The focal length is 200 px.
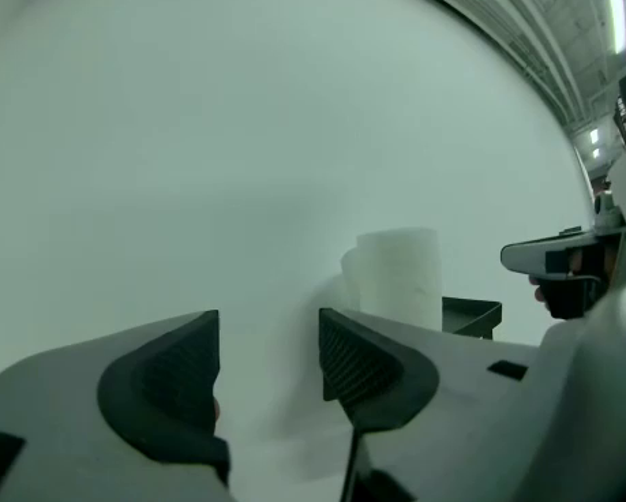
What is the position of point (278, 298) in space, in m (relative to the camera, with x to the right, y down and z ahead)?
(-0.034, 0.050, 0.214)

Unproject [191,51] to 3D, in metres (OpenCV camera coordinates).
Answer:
(-0.176, -0.308, 0.188)

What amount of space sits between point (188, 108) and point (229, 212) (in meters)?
0.153

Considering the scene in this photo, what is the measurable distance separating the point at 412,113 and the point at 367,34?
23.4 centimetres

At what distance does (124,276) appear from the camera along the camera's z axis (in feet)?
0.525

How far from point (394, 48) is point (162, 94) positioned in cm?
49.5

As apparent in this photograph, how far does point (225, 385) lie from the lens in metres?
0.190

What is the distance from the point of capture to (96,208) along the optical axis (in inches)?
5.82

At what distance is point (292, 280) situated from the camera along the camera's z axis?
220 mm

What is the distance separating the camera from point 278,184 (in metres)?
0.221

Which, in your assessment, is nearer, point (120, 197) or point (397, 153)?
point (120, 197)

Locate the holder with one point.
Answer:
[471, 317]

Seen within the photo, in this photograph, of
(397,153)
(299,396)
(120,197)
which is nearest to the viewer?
(120,197)

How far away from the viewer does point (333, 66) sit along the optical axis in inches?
10.54

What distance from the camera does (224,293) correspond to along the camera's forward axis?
196 millimetres

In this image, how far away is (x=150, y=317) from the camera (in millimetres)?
168

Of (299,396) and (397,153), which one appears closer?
(299,396)

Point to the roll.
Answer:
(401,274)

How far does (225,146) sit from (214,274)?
147mm
